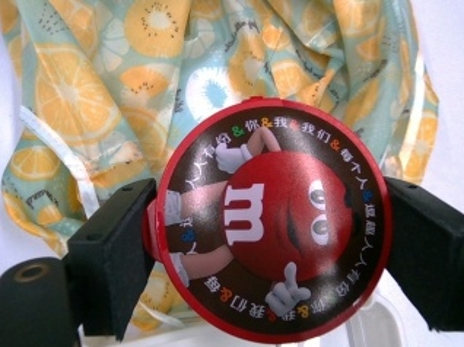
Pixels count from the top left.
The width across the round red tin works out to 6.2 centimeters.
